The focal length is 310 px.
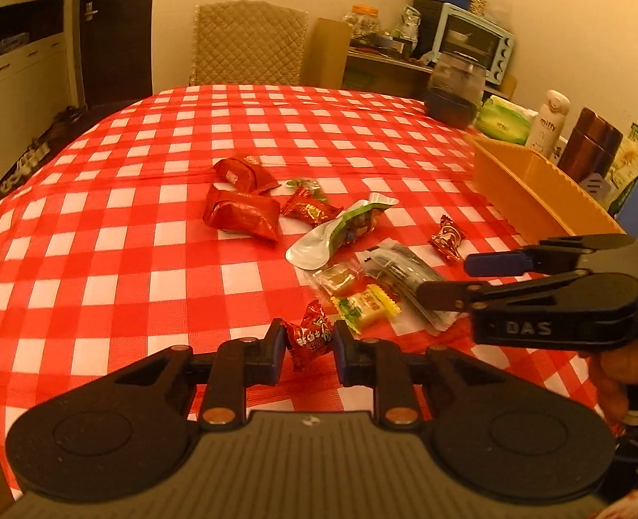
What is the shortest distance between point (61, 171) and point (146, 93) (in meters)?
2.819

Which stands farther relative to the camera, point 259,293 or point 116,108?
point 116,108

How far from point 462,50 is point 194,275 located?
4.759 ft

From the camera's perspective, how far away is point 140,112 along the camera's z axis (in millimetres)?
411

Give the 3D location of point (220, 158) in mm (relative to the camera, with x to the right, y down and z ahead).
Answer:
(-113, -117, 335)

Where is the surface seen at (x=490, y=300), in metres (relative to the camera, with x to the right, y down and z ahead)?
(0.089, 0.022, 0.142)

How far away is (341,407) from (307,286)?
0.304 feet

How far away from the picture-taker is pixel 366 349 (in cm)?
10.3

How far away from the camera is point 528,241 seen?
0.321 meters

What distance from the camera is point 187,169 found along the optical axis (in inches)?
12.08

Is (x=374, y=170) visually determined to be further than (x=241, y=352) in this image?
Yes

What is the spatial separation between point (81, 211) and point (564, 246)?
40.9cm

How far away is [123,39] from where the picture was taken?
1.849 metres

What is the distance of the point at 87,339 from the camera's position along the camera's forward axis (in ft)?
0.525

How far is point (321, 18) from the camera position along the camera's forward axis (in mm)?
1045

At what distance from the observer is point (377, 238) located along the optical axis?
0.918ft

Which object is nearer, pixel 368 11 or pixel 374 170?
pixel 374 170
